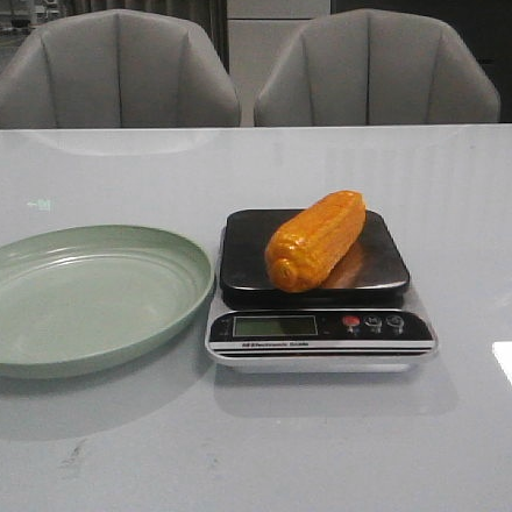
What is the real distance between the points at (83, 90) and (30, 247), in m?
0.784
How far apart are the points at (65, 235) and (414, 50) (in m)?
0.928
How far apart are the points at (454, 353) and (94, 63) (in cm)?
104.0
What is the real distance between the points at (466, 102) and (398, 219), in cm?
61.5
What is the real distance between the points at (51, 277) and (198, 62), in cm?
79.2
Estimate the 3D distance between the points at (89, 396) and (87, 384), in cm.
1.1
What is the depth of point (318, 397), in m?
0.354
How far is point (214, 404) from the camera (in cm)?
34.9
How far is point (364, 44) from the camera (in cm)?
123.3
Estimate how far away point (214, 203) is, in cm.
65.8
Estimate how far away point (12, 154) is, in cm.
85.1
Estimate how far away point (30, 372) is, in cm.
33.1
